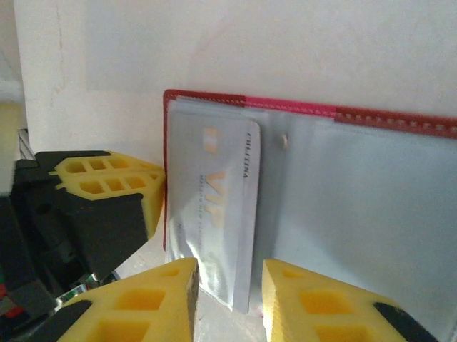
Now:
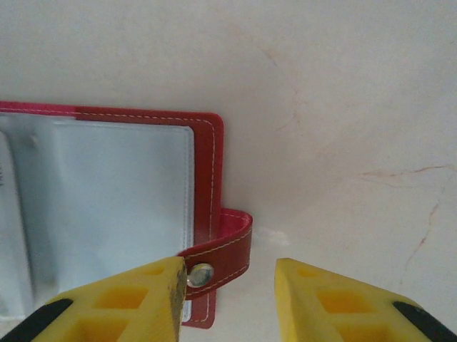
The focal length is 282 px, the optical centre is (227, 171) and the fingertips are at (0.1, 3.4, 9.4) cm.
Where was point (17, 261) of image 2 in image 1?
[242, 251]
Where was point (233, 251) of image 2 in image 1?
out of view
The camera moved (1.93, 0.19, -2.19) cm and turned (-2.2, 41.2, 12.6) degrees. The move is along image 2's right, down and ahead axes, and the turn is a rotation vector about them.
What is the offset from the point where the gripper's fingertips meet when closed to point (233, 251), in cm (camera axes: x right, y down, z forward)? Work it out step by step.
Match in image 1: out of view, so can't triangulate
Estimated depth ≈ 10.9 cm
Right of the camera = (x − centre x) × depth ÷ focal length = (233 − 227) × 10.9 ÷ 282 = 0.2 cm
Down from the camera = (y − centre y) × depth ÷ focal length = (251 − 171) × 10.9 ÷ 282 = 3.1 cm
Offset = (right, down, depth) − fingertips = (0.2, 3.1, 10.9) − (0.1, 3.4, 9.4) = (0.1, -0.3, 1.5) cm
Between the fingers? maybe
